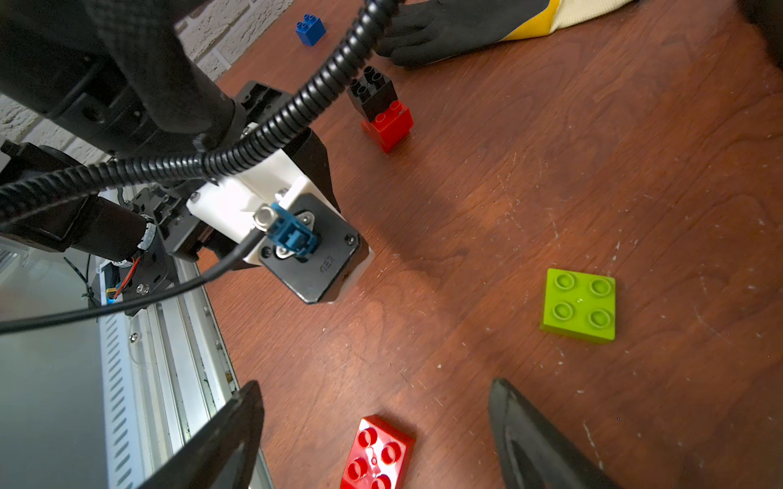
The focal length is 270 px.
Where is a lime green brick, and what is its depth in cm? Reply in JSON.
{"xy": [580, 294], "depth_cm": 15.0}
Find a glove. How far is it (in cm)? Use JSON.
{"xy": [439, 29], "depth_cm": 27.6}
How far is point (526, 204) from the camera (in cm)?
19.8
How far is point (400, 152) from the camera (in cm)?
26.1
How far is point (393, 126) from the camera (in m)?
0.235
